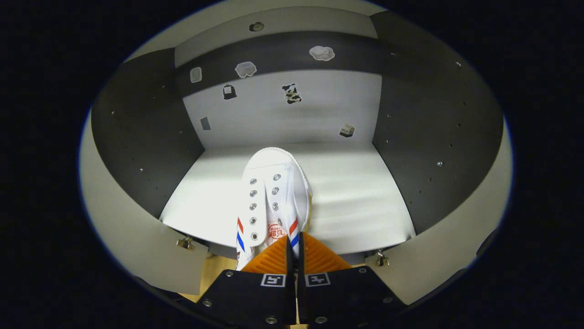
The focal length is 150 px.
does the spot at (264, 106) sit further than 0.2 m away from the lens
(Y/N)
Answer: Y
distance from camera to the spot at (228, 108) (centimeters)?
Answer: 33.0 cm
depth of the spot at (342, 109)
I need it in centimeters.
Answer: 32.1 cm
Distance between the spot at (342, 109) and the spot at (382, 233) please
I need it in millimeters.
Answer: 320 mm
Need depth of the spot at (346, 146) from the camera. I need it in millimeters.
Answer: 375 mm
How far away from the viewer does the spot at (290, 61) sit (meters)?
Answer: 0.236 m
